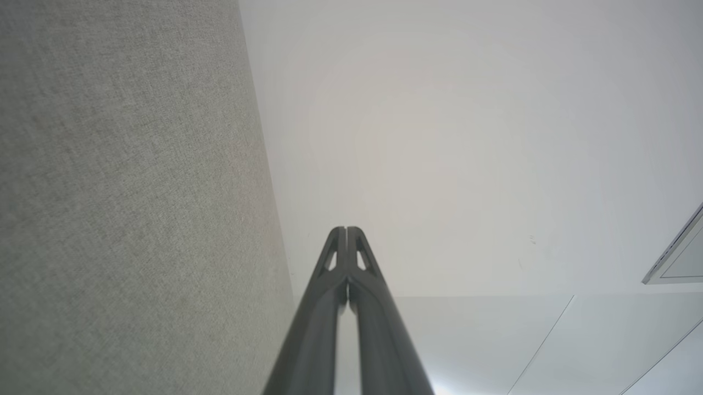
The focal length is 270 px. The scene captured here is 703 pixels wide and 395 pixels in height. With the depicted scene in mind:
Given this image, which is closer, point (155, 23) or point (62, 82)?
point (62, 82)

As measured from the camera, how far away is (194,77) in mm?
219

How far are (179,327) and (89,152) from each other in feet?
0.454

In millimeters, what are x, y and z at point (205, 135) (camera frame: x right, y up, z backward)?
(-124, 47, -233)

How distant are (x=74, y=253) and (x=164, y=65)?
0.433ft

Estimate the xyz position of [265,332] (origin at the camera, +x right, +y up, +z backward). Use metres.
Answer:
(-0.112, -0.194, -0.363)

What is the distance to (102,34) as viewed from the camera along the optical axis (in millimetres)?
138

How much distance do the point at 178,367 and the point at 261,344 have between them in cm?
16.4

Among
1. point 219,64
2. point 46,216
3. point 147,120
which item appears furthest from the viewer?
point 219,64

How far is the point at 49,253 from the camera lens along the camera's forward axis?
116mm

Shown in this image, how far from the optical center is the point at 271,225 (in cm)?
40.4

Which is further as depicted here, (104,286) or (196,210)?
(196,210)

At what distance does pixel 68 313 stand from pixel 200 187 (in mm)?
118

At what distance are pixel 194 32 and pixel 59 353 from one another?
233 millimetres

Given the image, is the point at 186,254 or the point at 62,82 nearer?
the point at 62,82

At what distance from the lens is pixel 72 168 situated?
0.125 meters

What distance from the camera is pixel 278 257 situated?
440mm

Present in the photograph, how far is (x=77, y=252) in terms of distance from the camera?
128 mm

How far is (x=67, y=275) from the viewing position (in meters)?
0.123

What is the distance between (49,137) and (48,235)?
0.045 meters

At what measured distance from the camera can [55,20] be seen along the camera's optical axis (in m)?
0.114

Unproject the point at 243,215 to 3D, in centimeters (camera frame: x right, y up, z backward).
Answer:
(-11.6, -2.8, -29.8)

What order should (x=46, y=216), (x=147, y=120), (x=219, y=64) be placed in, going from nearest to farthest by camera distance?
(x=46, y=216), (x=147, y=120), (x=219, y=64)
